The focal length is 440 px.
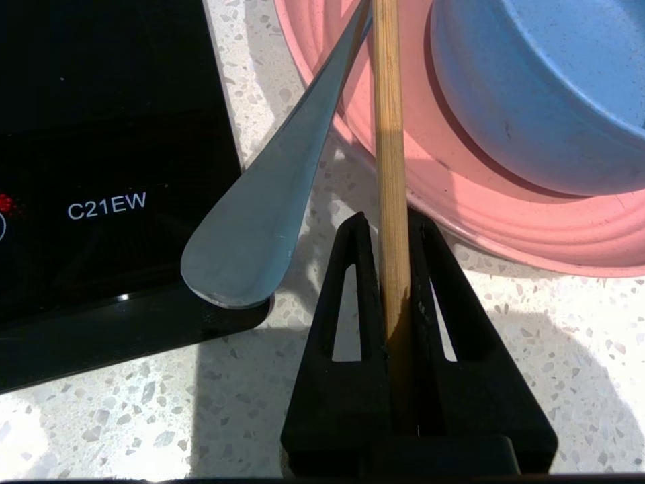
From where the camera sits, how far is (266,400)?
125 millimetres

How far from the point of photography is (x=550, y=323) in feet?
0.480

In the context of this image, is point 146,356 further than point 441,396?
Yes

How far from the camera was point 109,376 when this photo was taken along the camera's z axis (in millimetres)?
124

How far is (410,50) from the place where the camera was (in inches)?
6.06

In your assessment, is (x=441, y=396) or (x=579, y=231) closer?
(x=441, y=396)

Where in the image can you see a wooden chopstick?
(388, 135)

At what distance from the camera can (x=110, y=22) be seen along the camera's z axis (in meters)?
0.143

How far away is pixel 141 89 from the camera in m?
0.138

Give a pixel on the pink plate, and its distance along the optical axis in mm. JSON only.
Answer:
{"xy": [525, 229], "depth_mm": 140}

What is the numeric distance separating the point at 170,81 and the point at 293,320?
8.3cm

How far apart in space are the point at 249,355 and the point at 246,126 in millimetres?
72

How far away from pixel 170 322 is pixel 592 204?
14.1 cm

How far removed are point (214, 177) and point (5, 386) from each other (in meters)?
0.075

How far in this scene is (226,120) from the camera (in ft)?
0.457

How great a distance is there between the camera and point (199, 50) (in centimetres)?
14.5

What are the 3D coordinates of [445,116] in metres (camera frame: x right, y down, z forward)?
(0.042, -0.043, 0.149)

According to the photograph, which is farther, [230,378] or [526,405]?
[230,378]

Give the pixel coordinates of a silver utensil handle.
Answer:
(256, 236)

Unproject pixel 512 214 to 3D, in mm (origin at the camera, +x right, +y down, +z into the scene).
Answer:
(63, -9, 142)
